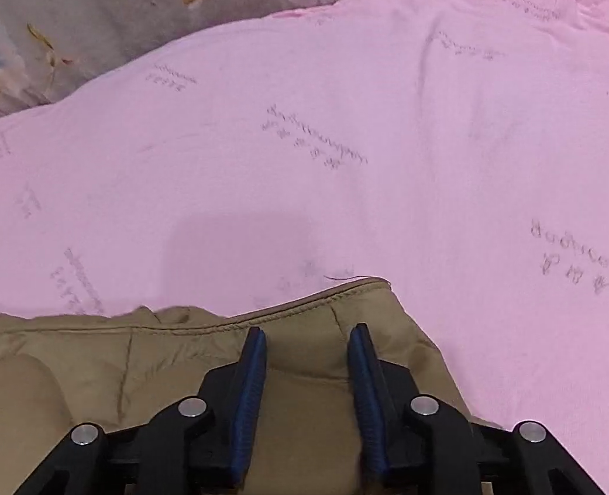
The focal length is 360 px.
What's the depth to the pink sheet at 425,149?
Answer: ~23.6 cm
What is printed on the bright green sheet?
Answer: The sheet is pink, with faint writing and small marks.
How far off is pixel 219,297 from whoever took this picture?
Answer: ~19.8 cm
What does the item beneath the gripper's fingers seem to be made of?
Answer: It seems to be made of a smooth, stitched fabric or a leather-like material.
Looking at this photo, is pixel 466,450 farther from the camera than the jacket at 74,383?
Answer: nope
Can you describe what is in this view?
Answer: Two dark gripper fingers reach in from the bottom over a tan or olive item with stitched seams. It lies on a pink sheet printed with small, faint writing and marks. A greyish cloth with a floral pattern shows in the top left corner.
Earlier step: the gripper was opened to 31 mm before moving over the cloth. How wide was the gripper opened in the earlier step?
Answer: 31 mm
